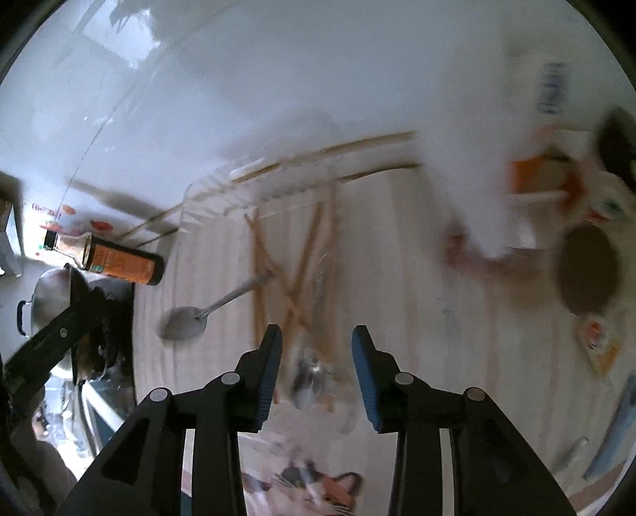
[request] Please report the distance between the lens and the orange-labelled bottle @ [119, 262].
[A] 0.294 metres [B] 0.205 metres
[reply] [A] 0.294 metres
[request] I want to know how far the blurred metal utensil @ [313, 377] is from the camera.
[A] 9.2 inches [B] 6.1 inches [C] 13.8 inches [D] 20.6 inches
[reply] [A] 9.2 inches
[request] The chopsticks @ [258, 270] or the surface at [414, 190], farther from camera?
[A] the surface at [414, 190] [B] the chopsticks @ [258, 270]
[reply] [B] the chopsticks @ [258, 270]
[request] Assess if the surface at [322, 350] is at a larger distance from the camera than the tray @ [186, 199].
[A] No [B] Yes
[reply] [A] No
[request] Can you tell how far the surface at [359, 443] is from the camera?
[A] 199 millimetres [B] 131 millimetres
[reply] [A] 199 millimetres
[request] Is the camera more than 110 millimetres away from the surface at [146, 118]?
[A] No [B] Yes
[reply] [B] Yes
